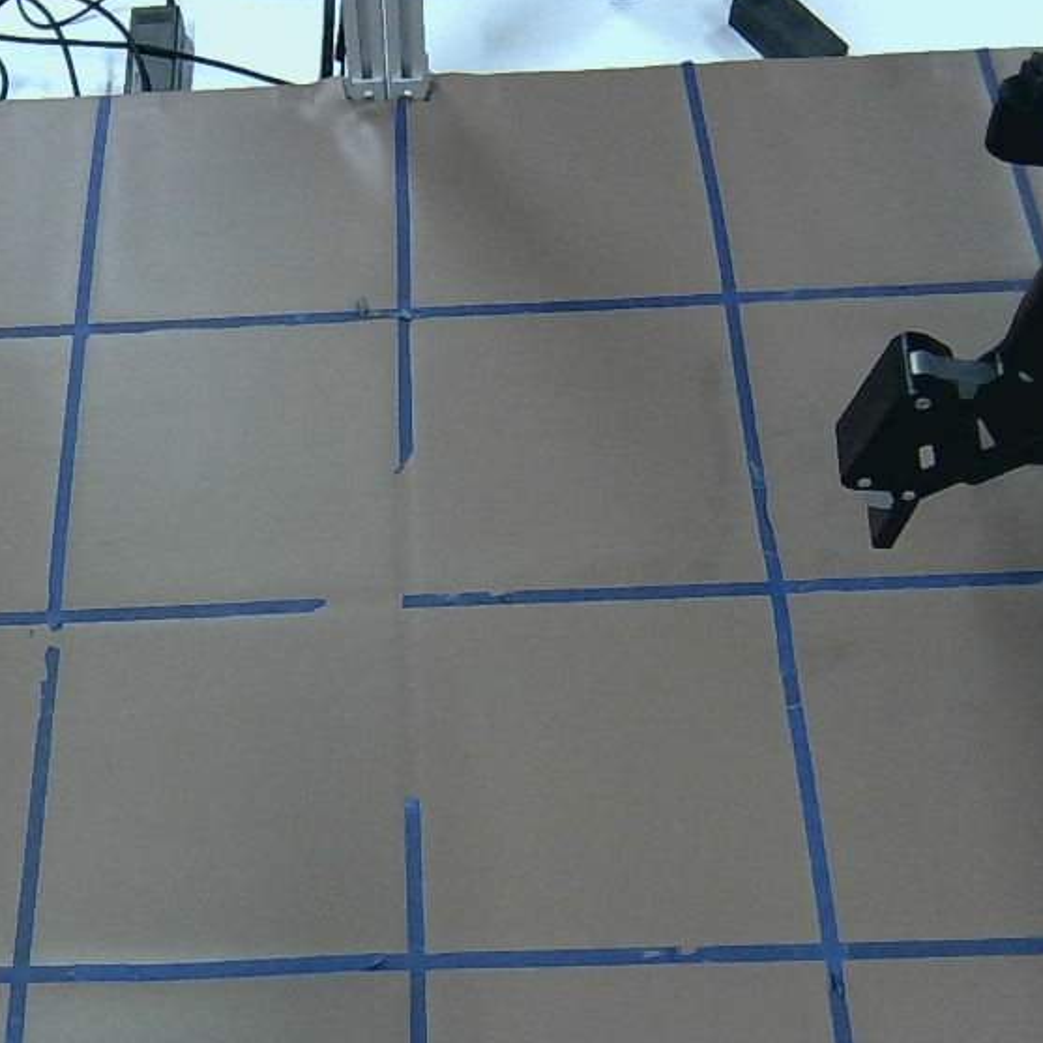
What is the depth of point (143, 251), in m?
1.022
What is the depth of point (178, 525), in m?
0.916
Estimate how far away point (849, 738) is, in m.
0.830
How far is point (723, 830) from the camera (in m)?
0.807
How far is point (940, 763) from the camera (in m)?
0.818
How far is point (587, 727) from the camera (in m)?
0.839
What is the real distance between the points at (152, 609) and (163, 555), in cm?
4.0
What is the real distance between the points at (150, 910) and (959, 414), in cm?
54.3
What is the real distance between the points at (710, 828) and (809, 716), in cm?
10.1
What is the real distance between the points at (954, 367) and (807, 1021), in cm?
45.4
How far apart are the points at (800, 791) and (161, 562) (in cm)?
44.8
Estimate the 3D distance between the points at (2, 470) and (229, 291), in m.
0.219
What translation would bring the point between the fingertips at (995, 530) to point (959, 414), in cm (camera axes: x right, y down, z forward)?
-3.7, -3.9, -5.0
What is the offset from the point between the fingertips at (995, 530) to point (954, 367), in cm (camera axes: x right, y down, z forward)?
-5.4, -4.9, -8.5
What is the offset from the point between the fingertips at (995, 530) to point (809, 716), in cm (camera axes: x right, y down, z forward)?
2.5, 9.7, 30.6
